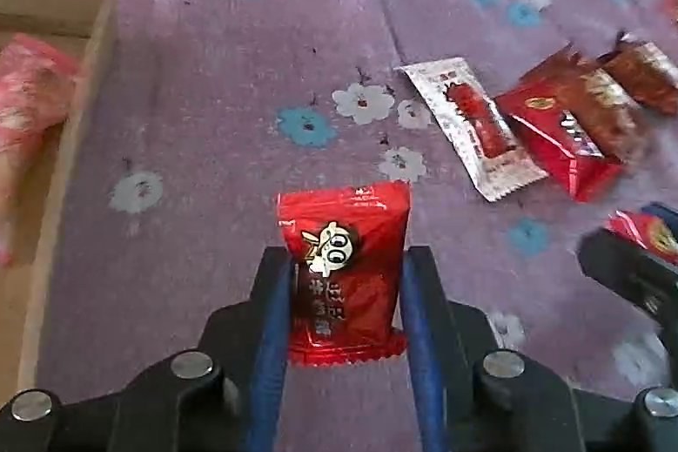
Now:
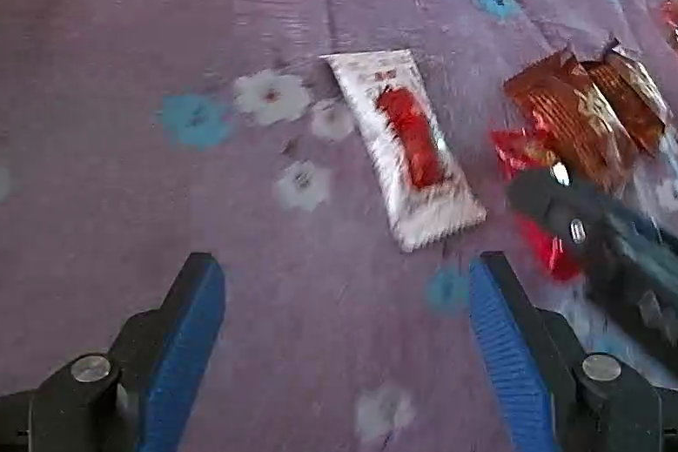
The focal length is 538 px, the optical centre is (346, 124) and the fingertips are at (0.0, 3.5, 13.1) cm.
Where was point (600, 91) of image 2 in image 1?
[606, 74]
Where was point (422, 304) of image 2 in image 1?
[512, 245]
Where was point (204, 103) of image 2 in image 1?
[311, 113]
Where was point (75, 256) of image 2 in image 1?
[228, 238]
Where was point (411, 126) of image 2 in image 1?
[475, 110]
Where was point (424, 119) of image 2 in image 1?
[484, 104]
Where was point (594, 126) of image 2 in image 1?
[603, 101]
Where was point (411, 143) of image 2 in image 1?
[478, 123]
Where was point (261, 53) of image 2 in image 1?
[348, 72]
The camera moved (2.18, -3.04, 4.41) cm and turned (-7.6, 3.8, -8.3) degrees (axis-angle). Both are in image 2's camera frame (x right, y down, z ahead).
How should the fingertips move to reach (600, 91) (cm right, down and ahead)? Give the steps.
In image 1: (606, 74)
Lens distortion: large, but it mostly cancels out here
Corrected for the turn = (606, 74) rotated by (7.6, -3.8, 8.3) degrees = (577, 39)
Shift in y = 39 - 91 = -52 px
Pixels from centre = 39 - 124 = -85 px
Depth = (focal length * move down - pixels from centre * move ahead) / shift = (538 * (-3.04) - (-85) * 4.41) / (-52) = (-1635.52 - (-374.85)) / (-52) = -1260.67 / (-52) = 24.2 cm
Right of the camera ≈ 12.4 cm
Down from the camera ≈ -1.6 cm
Offset = (right, down, depth) - fingertips = (12.4, -1.6, 24.2) - (0.0, 3.5, 13.1) = (12.4, -5.1, 11.1) cm
Between the fingers? no
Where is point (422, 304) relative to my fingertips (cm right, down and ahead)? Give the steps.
In image 1: (512, 245)
Lens distortion: small
Corrected for the turn = (512, 245) rotated by (7.6, -3.8, 8.3) degrees = (457, 190)
Shift in y = 190 - 304 = -114 px
Pixels from centre = 190 - 124 = 66 px
Depth = (focal length * move down - pixels from centre * move ahead) / shift = (538 * (-3.04) - 66 * 4.41) / (-114) = (-1635.52 - 291.06) / (-114) = -1926.58 / (-114) = 16.9 cm
Right of the camera ≈ 2.5 cm
Down from the camera ≈ 5.9 cm
Offset = (right, down, depth) - fingertips = (2.5, 5.9, 16.9) - (0.0, 3.5, 13.1) = (2.5, 2.4, 3.8) cm
Between the fingers? no
